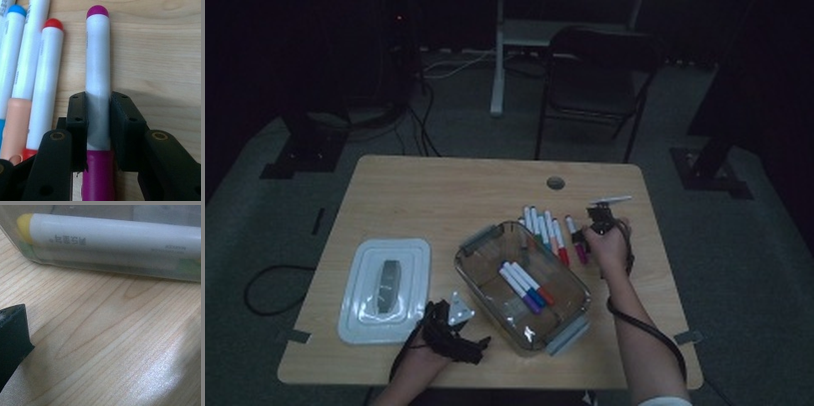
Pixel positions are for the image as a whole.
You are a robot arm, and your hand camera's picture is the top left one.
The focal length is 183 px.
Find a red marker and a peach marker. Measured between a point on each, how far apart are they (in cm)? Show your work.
Red marker: at (45, 79), depth ≈ 11.9 cm
Peach marker: at (24, 71), depth ≈ 12.3 cm
Gap in the image plane ≈ 1.6 cm
Depth gap = 12.3 − 11.9 = 0.4 cm
Total distance = √(gap in the image plane² + depth gap²) = √(1.6² + 0.4²) = 1.6 cm
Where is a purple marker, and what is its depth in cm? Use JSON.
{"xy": [97, 63], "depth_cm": 9.6}
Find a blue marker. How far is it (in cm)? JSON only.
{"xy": [1, 84], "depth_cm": 12.7}
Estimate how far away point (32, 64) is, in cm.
12.4
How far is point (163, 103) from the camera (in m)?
0.107
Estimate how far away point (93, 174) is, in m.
0.083
